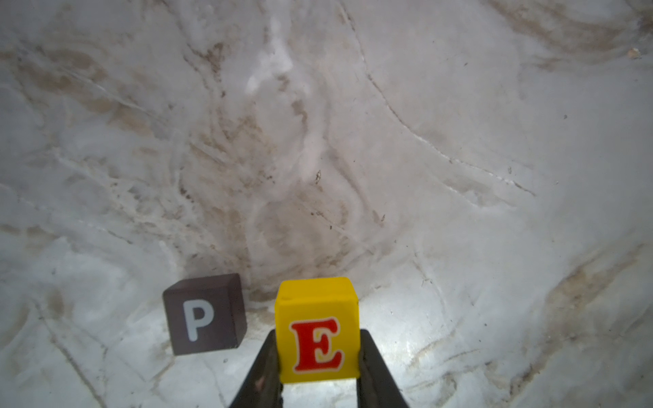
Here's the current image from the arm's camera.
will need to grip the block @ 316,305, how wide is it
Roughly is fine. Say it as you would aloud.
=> three centimetres
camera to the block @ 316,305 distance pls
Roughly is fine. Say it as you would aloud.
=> eight centimetres
